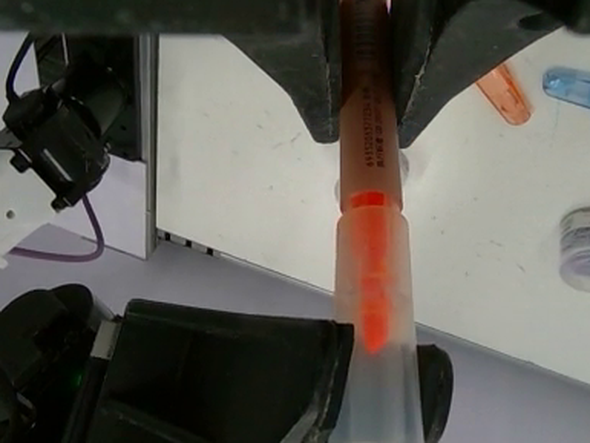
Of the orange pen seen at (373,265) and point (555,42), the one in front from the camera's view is the orange pen seen at (373,265).
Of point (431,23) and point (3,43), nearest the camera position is point (431,23).
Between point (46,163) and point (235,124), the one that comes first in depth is point (46,163).
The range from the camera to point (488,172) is 53.5 cm.
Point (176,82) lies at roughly 57.3 cm from the camera.
